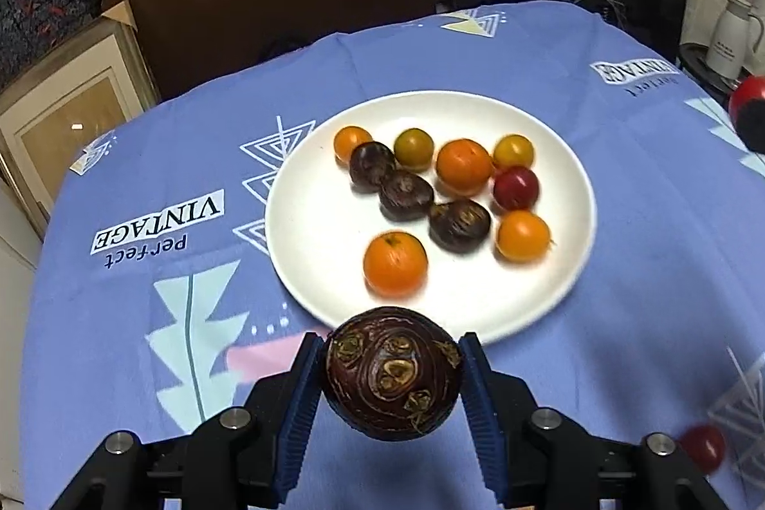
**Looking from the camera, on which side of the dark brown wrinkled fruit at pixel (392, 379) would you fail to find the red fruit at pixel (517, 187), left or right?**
Left.

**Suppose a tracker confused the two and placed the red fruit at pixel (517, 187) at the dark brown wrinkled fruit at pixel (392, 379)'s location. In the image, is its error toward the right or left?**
Left.

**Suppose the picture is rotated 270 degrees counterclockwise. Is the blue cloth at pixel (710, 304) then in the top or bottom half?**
Bottom.

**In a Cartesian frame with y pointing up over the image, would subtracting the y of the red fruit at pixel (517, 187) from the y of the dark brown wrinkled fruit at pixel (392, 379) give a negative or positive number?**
Negative.

